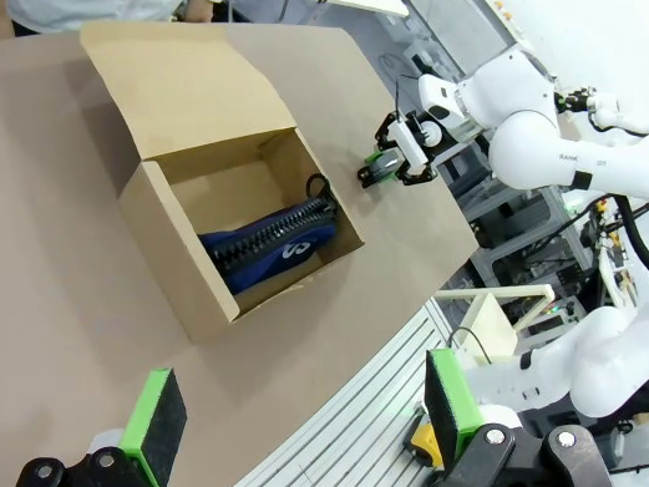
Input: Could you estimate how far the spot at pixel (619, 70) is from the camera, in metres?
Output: 2.95 m
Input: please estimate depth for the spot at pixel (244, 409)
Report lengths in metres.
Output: 0.47 m
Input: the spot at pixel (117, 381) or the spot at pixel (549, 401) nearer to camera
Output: the spot at pixel (117, 381)
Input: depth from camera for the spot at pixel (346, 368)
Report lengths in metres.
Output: 0.59 m
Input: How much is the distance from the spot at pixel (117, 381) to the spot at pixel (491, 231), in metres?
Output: 2.53 m
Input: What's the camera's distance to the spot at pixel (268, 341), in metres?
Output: 0.53 m
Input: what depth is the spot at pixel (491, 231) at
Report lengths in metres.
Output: 2.61 m
